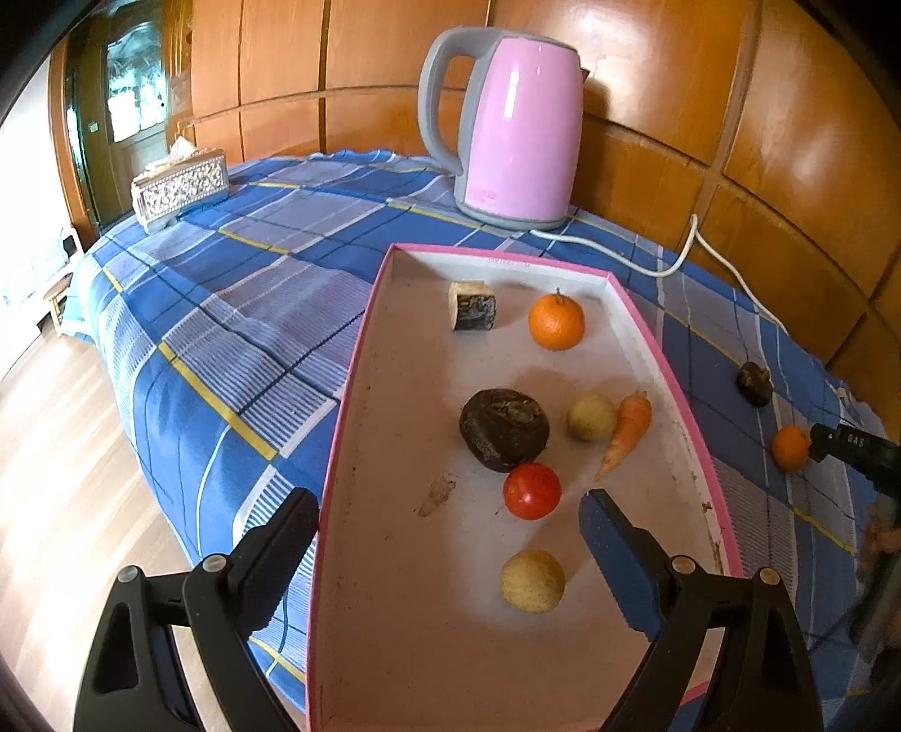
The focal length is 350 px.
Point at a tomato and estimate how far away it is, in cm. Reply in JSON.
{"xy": [531, 490], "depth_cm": 13.7}
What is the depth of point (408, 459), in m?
0.17
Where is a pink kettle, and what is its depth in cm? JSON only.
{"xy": [518, 130], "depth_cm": 27.8}
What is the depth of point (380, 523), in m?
0.14
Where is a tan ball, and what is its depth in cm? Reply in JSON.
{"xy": [532, 580], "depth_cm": 11.3}
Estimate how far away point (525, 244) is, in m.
0.34
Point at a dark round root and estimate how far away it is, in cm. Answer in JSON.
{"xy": [503, 429], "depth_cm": 15.4}
